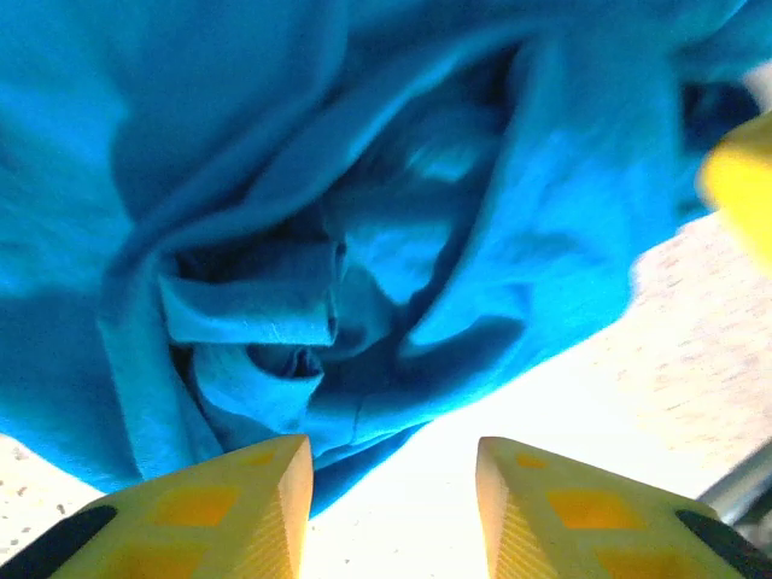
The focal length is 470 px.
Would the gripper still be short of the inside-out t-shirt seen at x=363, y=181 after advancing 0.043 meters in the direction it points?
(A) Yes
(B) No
A
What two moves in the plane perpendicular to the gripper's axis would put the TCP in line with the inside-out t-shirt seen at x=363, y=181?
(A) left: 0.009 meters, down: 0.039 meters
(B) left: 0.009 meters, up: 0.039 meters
B
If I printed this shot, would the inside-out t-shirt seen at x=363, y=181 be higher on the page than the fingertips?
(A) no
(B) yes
B
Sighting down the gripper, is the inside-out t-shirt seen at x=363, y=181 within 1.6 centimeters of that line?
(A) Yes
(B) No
B
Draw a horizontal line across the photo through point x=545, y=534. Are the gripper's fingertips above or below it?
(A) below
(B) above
B
